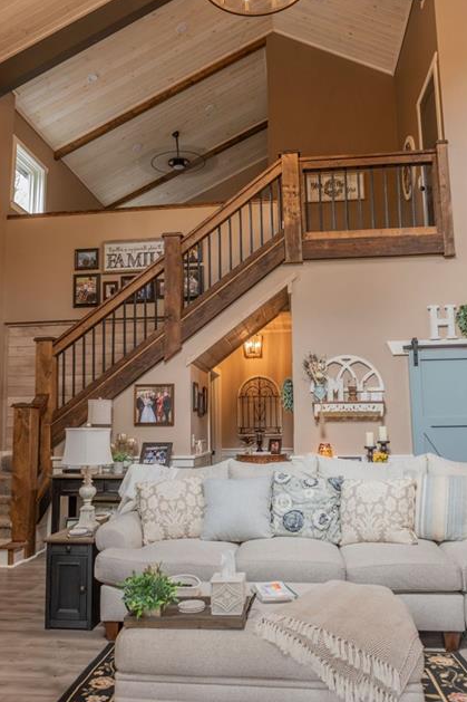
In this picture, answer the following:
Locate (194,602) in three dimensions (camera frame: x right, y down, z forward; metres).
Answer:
(-0.18, 1.13, 2.59)

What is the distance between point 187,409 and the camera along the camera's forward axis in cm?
600

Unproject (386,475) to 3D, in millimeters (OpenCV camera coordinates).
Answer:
(1065, 872, 4024)

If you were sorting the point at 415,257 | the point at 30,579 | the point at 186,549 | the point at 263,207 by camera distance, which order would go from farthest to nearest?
the point at 263,207 → the point at 415,257 → the point at 30,579 → the point at 186,549

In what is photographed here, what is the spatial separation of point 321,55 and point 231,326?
5638 mm

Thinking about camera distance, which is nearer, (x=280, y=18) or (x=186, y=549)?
(x=186, y=549)

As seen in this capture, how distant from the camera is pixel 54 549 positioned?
371 cm

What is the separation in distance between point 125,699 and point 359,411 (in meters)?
3.95

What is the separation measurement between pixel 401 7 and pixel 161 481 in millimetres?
7056

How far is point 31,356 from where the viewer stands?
7943 mm

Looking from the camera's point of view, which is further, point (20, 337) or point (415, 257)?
point (20, 337)

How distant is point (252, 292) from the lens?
6063mm

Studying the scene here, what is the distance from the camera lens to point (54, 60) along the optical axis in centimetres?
726

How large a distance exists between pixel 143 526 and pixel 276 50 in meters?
8.22

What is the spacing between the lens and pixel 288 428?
10.4 m

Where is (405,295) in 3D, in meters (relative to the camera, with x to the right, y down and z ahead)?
(1.78, -0.58, 5.98)

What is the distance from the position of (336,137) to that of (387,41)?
1.45 metres

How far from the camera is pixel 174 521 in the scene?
3.82 m

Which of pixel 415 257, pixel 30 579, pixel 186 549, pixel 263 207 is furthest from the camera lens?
pixel 263 207

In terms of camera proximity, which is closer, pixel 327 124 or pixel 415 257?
pixel 415 257

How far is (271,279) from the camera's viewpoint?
6092 millimetres

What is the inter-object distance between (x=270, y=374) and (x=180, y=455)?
15.7ft

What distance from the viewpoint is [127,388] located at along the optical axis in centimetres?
606
